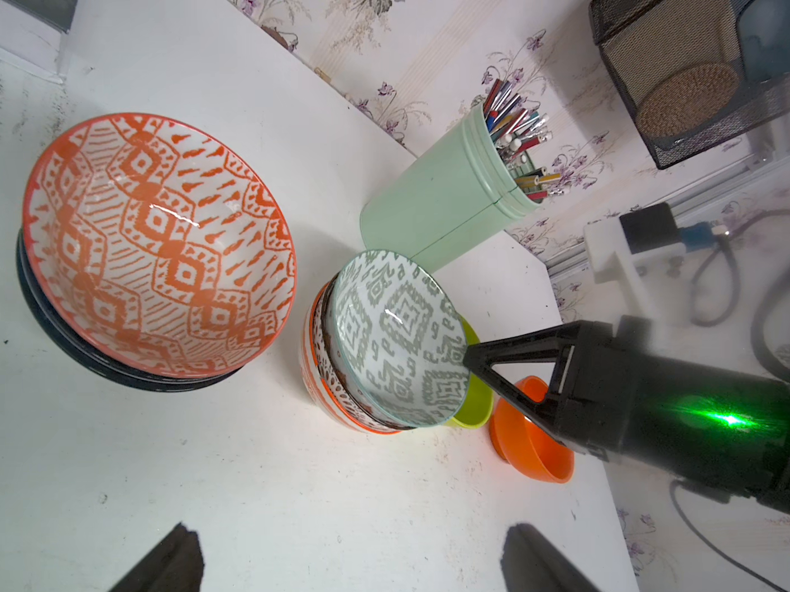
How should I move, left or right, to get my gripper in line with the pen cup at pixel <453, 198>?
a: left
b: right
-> b
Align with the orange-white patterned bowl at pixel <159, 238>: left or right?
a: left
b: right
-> a
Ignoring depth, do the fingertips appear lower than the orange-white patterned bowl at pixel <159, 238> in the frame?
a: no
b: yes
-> b
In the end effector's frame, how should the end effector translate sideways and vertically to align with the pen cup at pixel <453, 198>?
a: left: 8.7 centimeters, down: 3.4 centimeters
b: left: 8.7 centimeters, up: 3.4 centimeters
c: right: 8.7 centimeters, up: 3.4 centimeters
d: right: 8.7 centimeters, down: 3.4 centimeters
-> c
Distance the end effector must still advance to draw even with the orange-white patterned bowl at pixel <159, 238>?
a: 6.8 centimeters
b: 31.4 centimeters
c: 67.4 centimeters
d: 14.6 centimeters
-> d
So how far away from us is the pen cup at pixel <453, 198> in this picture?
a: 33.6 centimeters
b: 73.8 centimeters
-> a
